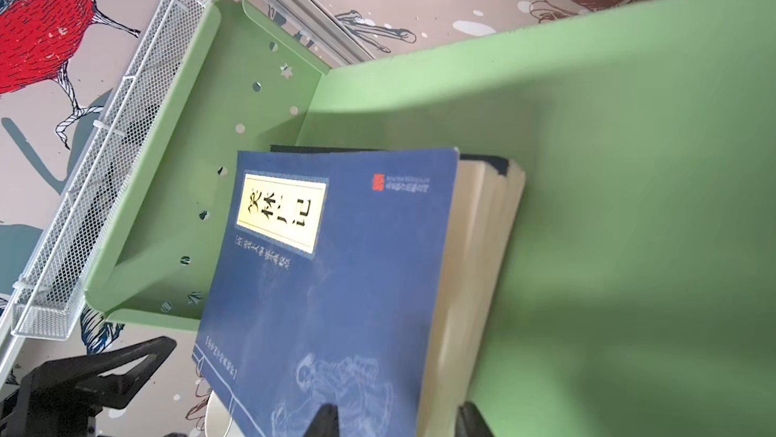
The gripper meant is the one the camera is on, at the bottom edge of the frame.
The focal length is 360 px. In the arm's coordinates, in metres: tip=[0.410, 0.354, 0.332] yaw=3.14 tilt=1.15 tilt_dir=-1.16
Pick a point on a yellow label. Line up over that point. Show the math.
Yellow label: at (282, 213)
Where the gripper would land: (423, 420)
Gap right in the image ≈ -0.074 m
Gap up in the image ≈ 0.088 m
Image right, in the arm's axes = (cos(yaw), sin(yaw)) = (cos(3.14), sin(3.14)) = (-1.000, 0.002)
Image up, in the arm's axes = (-sin(yaw), cos(yaw)) = (-0.002, -1.000)
Move = gap right × image right + gap up × image up = -0.074 × (-1.000, 0.002) + 0.088 × (-0.002, -1.000) = (0.074, -0.088) m
Goal = tip + move = (0.410, 0.354) + (0.074, -0.088) = (0.484, 0.266) m
Length of the move = √(0.074² + (-0.088)²) = 0.115 m
Lined up before the move (within 0.02 m)? 0.115 ≥ 0.02, so no
